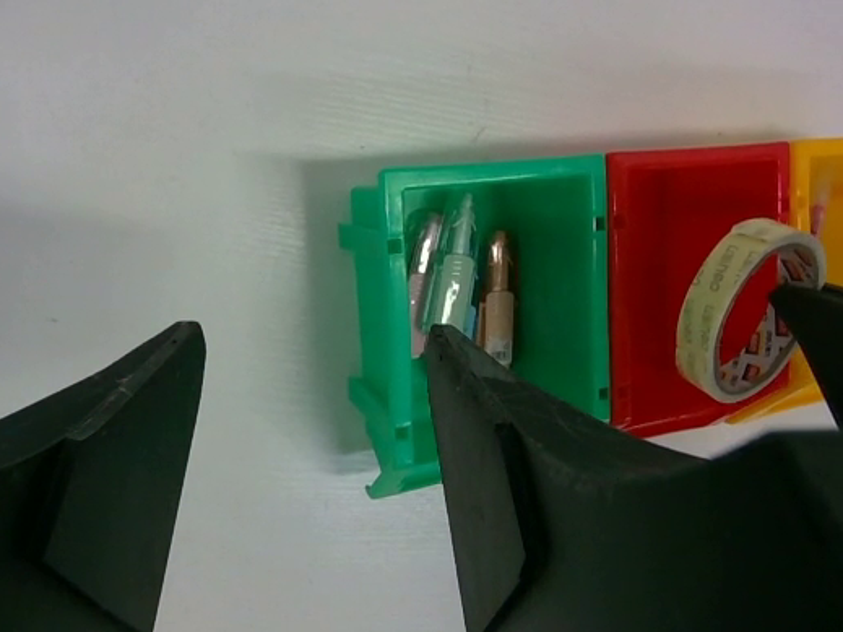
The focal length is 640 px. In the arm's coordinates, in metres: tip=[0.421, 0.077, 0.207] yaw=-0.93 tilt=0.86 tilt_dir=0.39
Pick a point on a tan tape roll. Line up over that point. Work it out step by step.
Tan tape roll: at (752, 241)
Spot straight below the gripper: (225, 275)
Gap right in the picture ≈ 0.218 m
Gap up in the picture ≈ 0.017 m
Picture right, in the arm's axes = (cos(yaw), sin(yaw)) = (cos(-0.93), sin(-0.93)) = (0.598, -0.802)
Picture up, in the arm's axes = (-sin(yaw), cos(yaw)) = (0.802, 0.598)
Move = gap right × picture right + gap up × picture up = 0.218 × (0.598, -0.802) + 0.017 × (0.802, 0.598) = (0.144, -0.165) m
New position = tip + move = (0.421, 0.077) + (0.144, -0.165) = (0.565, -0.088) m
Distance to move = √(0.144² + (-0.165)²) = 0.219 m
Lined up already (within 0.02 m)? 0.219 ≥ 0.02, so no
